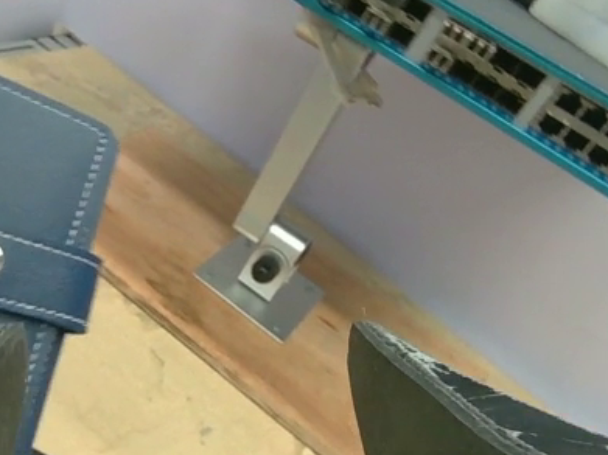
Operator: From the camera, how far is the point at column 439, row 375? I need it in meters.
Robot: 0.112 m
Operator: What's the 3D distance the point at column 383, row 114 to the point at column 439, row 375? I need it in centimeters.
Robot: 62.4 cm
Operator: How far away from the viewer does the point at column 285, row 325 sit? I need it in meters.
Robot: 0.597 m
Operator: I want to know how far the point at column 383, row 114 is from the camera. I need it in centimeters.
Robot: 71.8 cm
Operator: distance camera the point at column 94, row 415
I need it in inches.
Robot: 17.7 in
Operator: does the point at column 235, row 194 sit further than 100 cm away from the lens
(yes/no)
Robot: no
